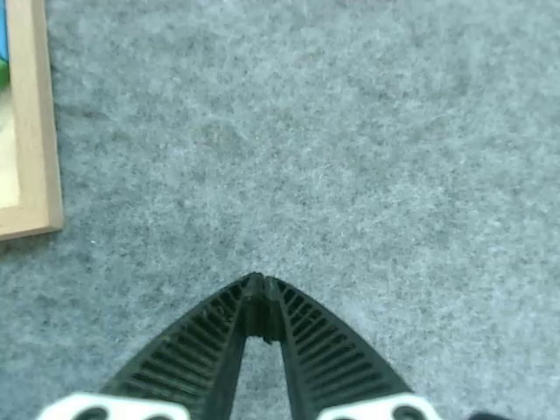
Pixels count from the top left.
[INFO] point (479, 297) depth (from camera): 13.4 cm.
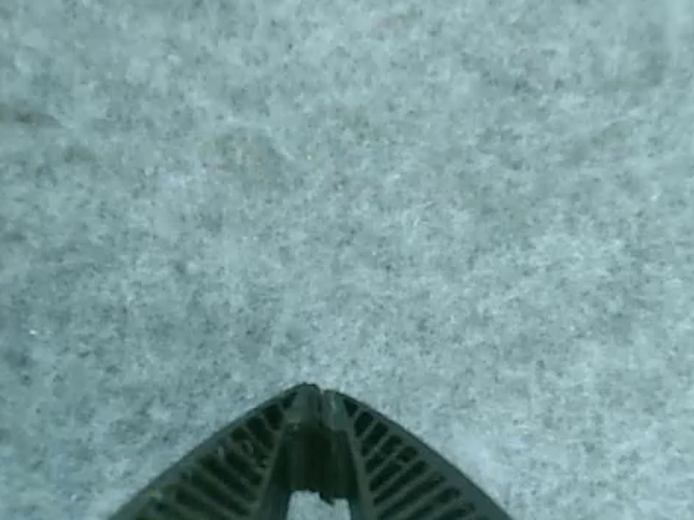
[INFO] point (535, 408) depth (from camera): 13.3 cm.
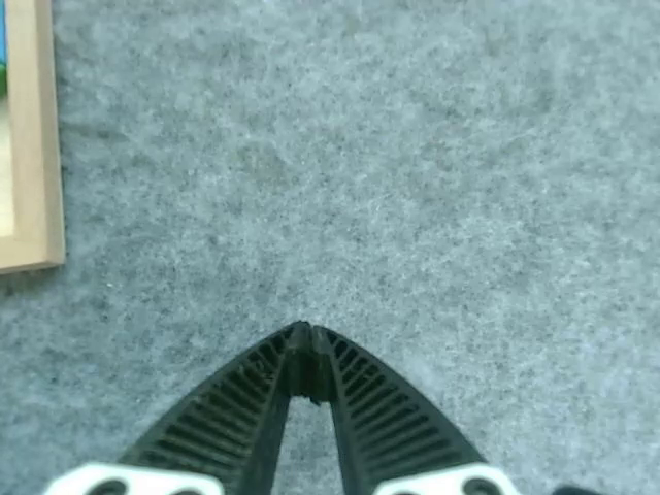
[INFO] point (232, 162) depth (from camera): 14.2 cm.
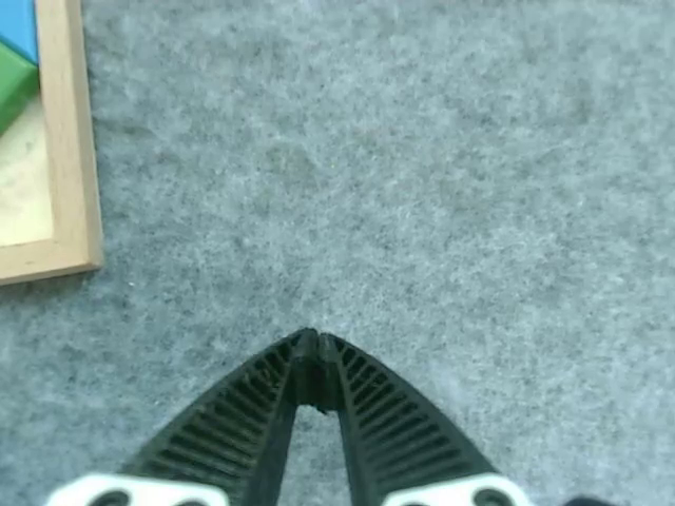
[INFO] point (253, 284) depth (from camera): 13.7 cm.
